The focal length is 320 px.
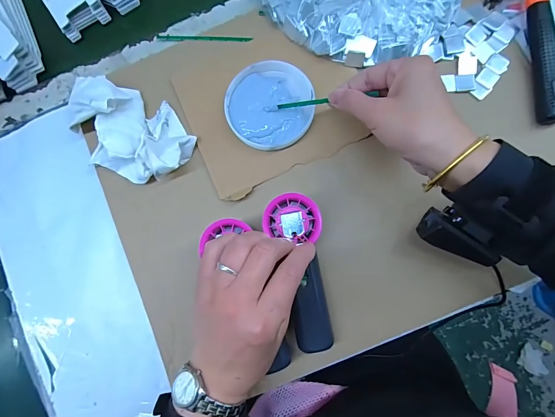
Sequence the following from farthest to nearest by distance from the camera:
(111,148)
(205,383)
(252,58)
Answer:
(252,58)
(111,148)
(205,383)

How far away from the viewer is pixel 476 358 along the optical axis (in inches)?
38.45

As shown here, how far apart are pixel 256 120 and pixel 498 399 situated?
16.29 inches

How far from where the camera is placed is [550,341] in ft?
3.162

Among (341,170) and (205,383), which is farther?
(341,170)

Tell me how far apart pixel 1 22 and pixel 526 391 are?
1456mm

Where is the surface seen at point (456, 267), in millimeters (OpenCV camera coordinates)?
(191, 63, 339)

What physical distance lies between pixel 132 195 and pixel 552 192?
395 millimetres

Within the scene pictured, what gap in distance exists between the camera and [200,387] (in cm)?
25.8

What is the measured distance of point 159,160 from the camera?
338 mm

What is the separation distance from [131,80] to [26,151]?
155 millimetres

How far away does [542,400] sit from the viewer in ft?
3.115

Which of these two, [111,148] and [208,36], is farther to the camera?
[208,36]

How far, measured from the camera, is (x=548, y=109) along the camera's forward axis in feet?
1.103

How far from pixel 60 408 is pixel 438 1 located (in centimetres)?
60.9

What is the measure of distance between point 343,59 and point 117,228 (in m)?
0.326

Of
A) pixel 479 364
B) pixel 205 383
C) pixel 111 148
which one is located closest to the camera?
pixel 205 383

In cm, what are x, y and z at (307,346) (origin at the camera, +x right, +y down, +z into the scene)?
(2.9, 13.6, 31.3)

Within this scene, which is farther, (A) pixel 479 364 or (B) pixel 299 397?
(A) pixel 479 364

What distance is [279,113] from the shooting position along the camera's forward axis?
368 mm

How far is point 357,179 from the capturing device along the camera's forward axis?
36.6 centimetres

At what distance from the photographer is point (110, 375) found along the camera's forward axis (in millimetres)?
352

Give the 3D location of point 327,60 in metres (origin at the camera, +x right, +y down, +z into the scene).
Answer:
(0.059, -0.176, 0.378)
